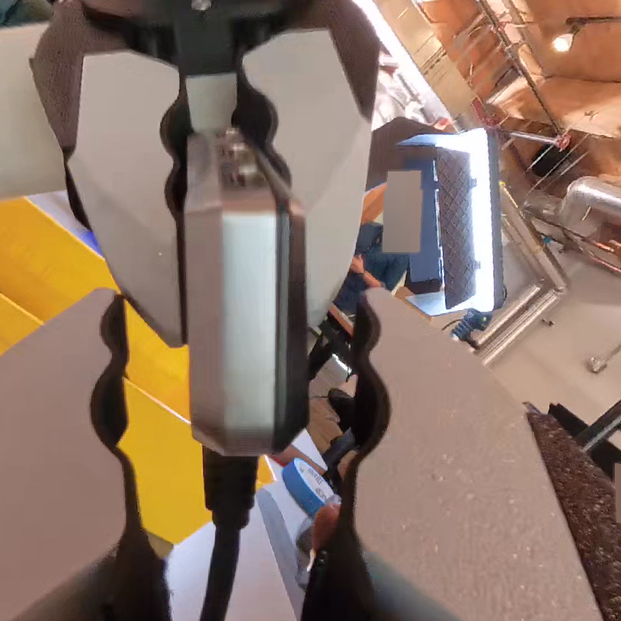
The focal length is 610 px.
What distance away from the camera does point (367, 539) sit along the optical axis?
7.3 cm

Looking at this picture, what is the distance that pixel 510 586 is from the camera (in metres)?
0.069

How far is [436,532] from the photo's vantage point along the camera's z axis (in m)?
0.075

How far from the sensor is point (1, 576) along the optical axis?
63 millimetres

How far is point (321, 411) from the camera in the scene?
4316mm

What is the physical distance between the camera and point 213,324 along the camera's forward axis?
8.4 centimetres
